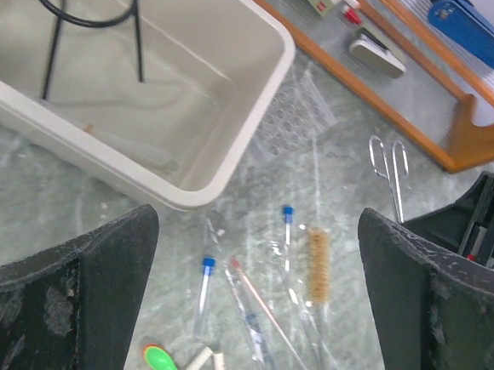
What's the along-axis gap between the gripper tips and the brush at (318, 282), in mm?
Something like 101 millimetres.
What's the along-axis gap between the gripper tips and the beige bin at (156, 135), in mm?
Something like 212 millimetres.
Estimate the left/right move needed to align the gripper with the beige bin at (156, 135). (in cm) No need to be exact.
Around 13 centimetres left.
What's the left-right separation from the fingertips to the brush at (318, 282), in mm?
65 millimetres right, roughly.
